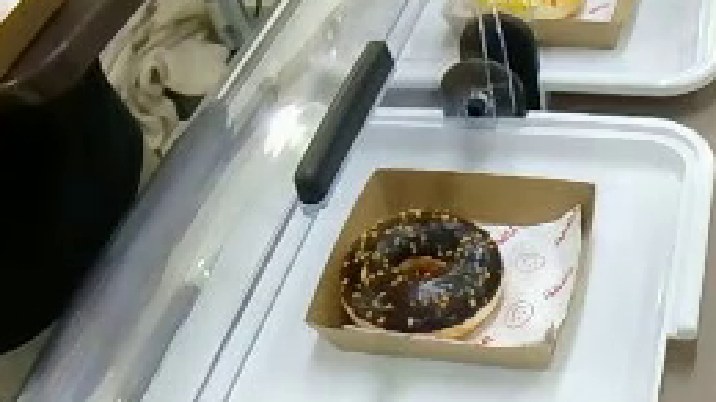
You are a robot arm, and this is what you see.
Operator: Estimate the chocolate donut's real width, not how big it looks in the image. I need it in cm.
Robot: I'd say 9.3 cm.
Operator: Depth to the chocolate donut, please. I need it in cm.
Robot: Approximately 56.1 cm.
